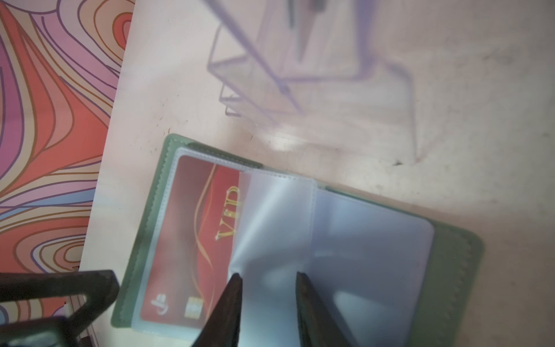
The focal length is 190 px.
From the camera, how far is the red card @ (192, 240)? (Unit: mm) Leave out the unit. 107
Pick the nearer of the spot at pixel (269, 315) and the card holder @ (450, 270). card holder @ (450, 270)
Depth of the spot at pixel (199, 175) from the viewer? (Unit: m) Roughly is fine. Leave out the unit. 0.11
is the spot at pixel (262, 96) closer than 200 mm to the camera yes
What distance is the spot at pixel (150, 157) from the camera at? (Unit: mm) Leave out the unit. 256
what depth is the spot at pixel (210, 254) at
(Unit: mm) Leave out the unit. 107
